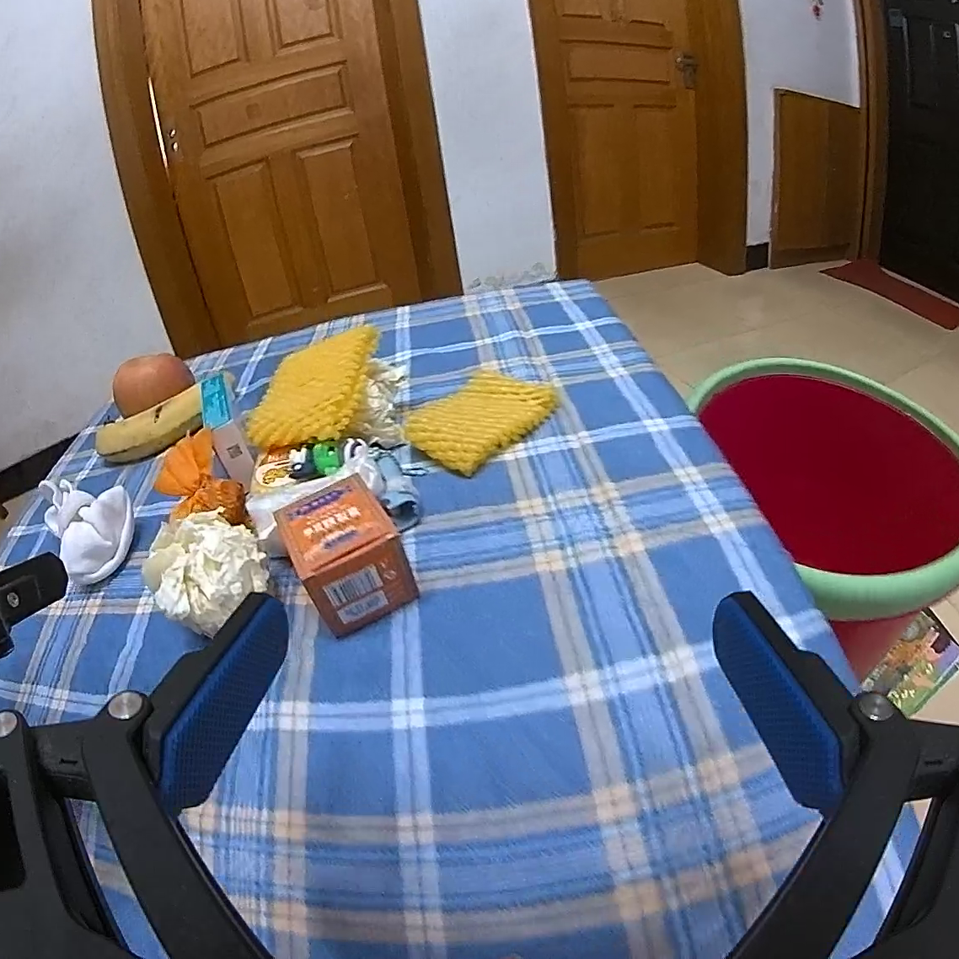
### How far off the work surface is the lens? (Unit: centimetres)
18.4 cm

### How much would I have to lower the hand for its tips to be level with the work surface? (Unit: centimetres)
7.7 cm

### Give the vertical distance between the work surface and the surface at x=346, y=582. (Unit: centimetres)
3.1 cm

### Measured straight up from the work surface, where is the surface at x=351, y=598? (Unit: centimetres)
2.1 cm

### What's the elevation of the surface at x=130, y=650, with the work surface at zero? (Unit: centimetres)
0.0 cm

